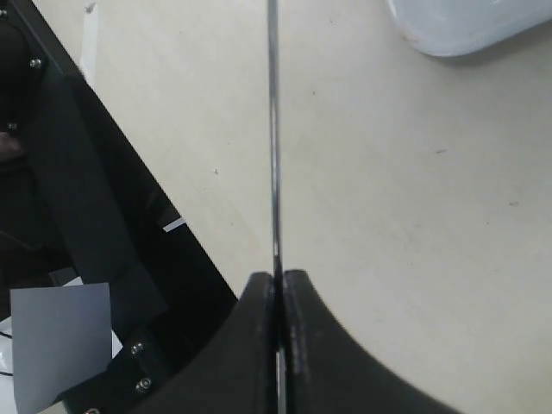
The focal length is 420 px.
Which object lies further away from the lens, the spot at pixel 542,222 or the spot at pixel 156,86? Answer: the spot at pixel 156,86
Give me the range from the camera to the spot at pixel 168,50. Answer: 0.310 meters
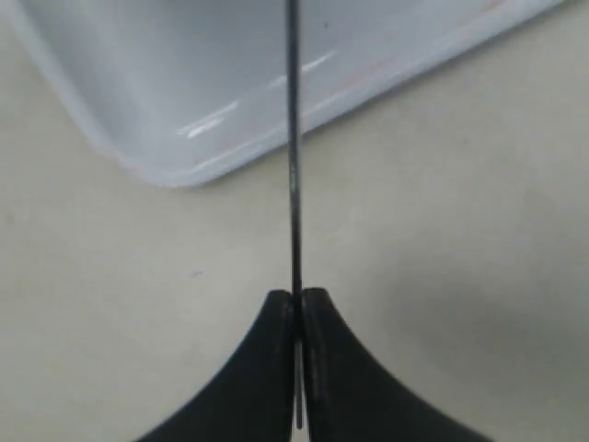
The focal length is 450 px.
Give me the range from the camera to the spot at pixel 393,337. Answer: 0.205 meters
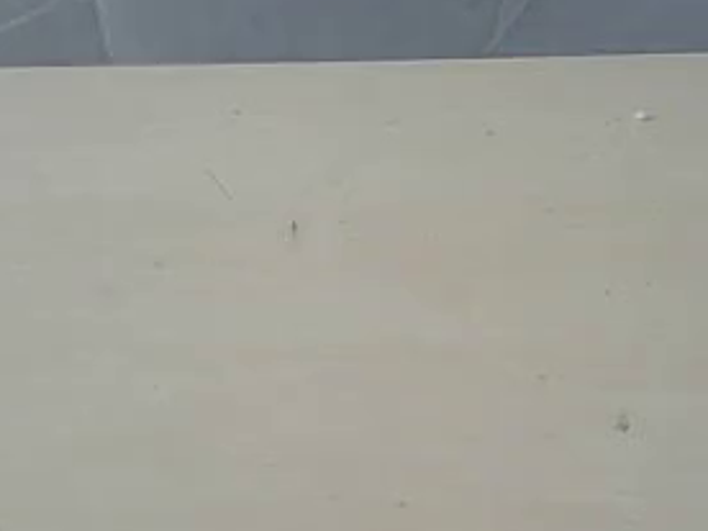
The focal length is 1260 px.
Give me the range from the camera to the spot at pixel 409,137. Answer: 0.611 meters
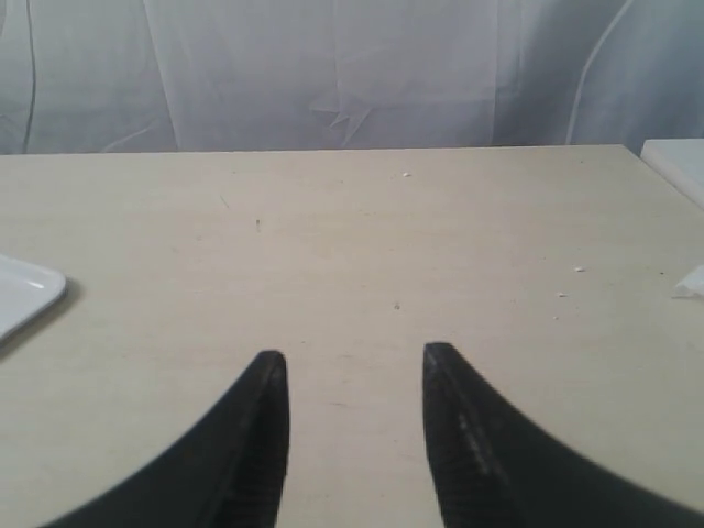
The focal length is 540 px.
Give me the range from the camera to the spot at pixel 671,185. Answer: 0.605 meters
